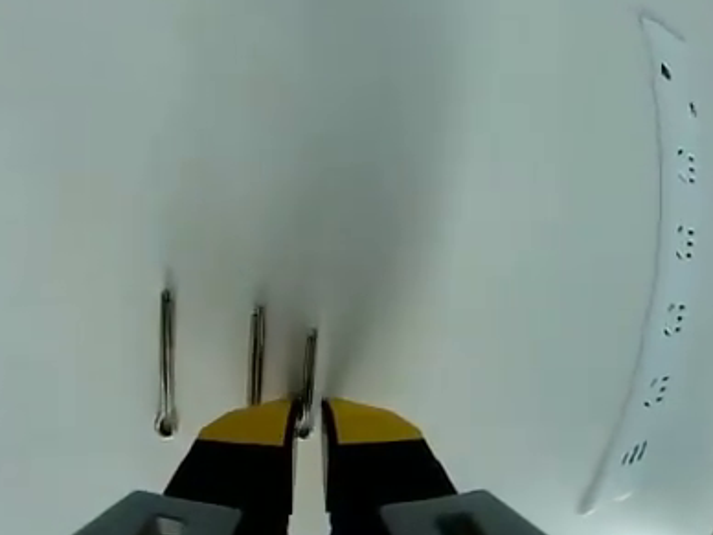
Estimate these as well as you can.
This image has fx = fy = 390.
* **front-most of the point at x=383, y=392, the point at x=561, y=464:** The point at x=383, y=392.
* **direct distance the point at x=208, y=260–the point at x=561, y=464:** 0.190 m.
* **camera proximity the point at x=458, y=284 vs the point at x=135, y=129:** The point at x=135, y=129.
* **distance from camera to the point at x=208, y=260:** 0.115 m.
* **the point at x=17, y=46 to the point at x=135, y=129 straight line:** 0.071 m.
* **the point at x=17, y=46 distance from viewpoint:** 0.088 m.
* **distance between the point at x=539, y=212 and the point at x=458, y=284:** 0.044 m.
